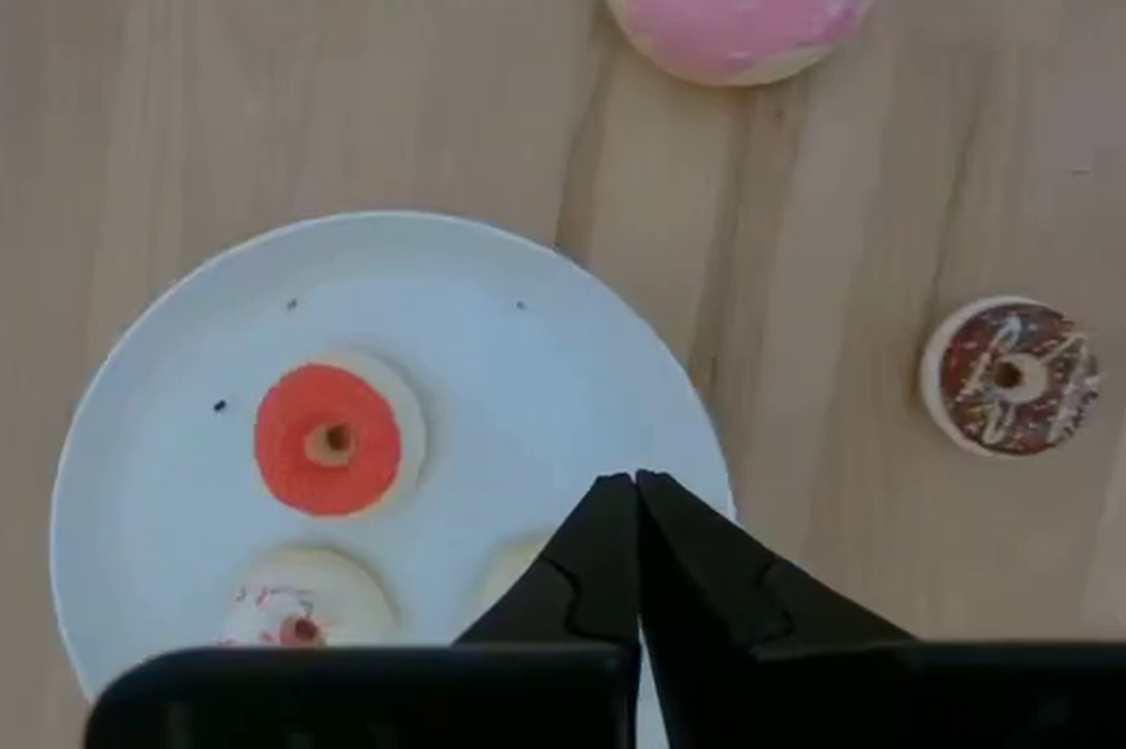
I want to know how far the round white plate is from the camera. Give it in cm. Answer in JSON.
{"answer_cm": 21.1}
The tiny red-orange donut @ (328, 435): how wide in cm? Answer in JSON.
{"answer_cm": 4.1}
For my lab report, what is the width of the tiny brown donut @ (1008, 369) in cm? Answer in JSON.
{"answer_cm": 5.0}
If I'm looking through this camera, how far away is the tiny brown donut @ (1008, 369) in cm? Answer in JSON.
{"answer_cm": 20.8}
